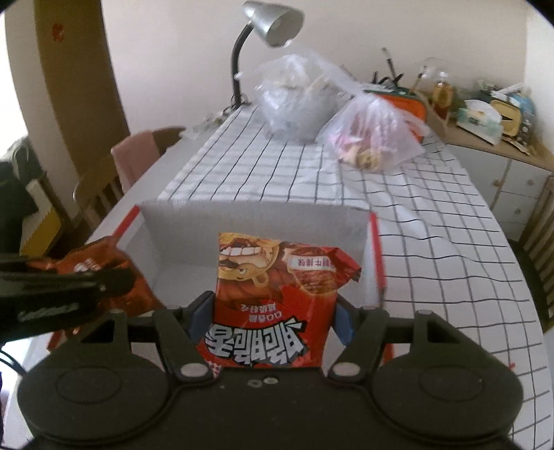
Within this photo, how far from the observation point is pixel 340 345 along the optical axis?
0.241 m

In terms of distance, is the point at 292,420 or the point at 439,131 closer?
the point at 292,420

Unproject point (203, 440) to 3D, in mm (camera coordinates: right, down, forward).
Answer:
(-13, 37, 35)

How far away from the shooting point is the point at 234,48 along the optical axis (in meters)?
0.632

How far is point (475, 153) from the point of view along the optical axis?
1.826 ft

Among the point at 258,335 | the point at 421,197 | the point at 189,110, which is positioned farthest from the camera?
the point at 189,110

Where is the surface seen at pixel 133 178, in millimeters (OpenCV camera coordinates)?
(-441, -183, 718)

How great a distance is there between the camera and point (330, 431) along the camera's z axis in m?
0.038

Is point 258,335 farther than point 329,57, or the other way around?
point 329,57

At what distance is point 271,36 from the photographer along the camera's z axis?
0.510m

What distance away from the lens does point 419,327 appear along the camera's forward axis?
0.071 m

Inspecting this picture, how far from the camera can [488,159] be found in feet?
1.820

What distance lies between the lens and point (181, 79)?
33.34 inches

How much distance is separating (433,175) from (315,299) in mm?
509

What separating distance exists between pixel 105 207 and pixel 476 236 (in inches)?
36.48

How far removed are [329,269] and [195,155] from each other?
0.559 meters

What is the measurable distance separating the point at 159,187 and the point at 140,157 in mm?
301

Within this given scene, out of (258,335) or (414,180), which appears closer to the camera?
(258,335)

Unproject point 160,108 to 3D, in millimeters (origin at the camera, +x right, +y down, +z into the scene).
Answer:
(-488, -550, 945)

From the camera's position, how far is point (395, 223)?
36.9 centimetres

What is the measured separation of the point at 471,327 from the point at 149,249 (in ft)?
1.376

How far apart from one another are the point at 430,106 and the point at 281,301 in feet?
2.783

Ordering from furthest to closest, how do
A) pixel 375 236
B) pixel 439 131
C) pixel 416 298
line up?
pixel 439 131
pixel 416 298
pixel 375 236
